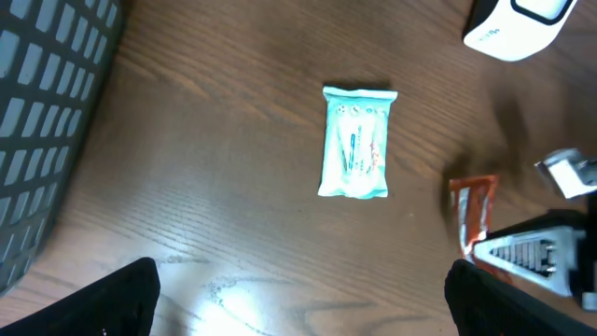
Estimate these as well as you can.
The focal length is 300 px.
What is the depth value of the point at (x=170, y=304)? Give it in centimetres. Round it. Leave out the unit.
36
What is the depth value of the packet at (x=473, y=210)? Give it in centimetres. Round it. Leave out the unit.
33
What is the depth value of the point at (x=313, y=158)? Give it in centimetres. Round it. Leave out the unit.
38
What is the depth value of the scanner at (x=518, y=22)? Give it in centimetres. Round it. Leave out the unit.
35
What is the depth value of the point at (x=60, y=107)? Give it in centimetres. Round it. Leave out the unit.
25
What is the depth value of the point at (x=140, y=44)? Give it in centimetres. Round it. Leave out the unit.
33
